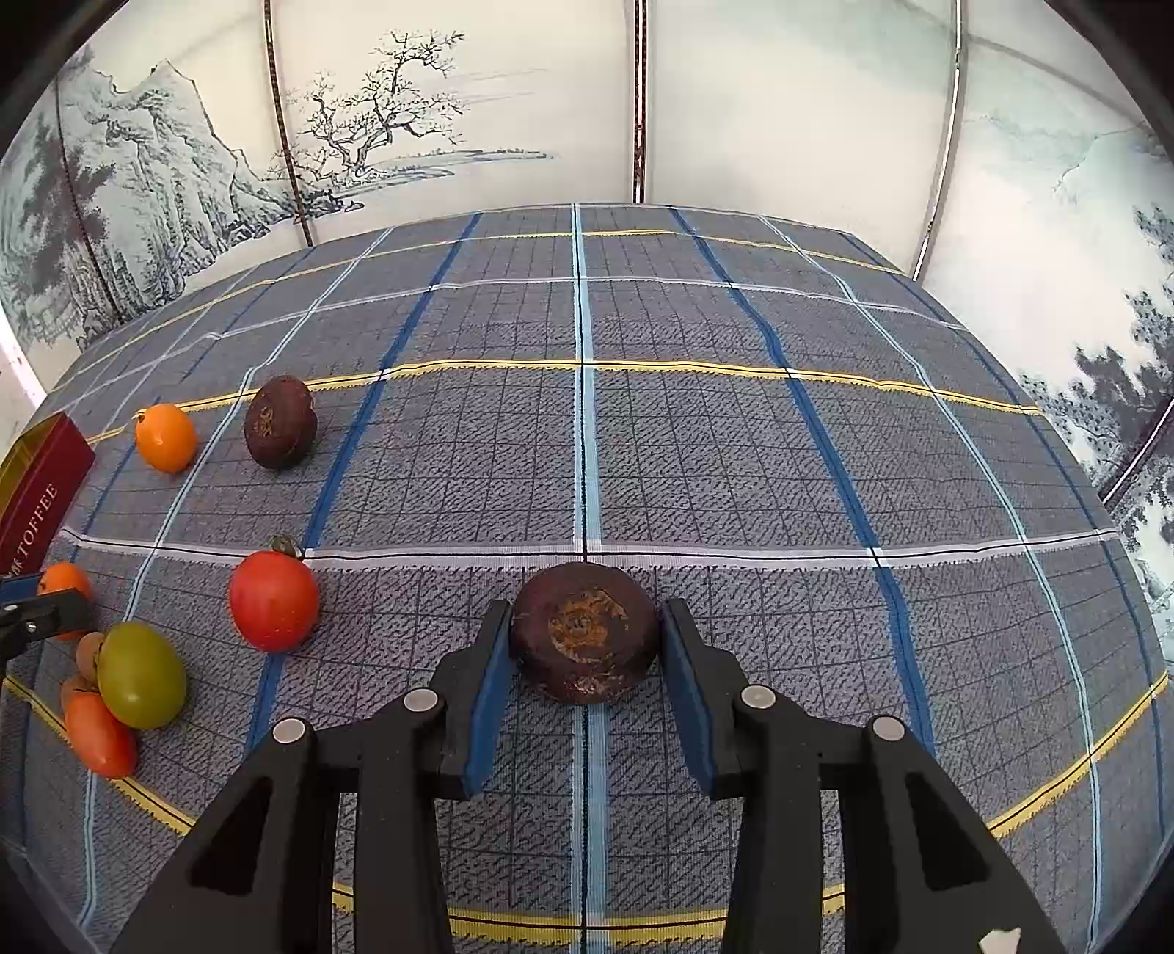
> Dragging the mouse pointer from the dark brown round fruit at column 585, row 630 to the red tomato at column 271, row 588 in this image, which way would it move, right or left?
left
> Switching this landscape shot to portrait by rotating it 90 degrees to the left, is the red tomato at column 271, row 588 above or below the dark brown round fruit at column 585, row 630?
below
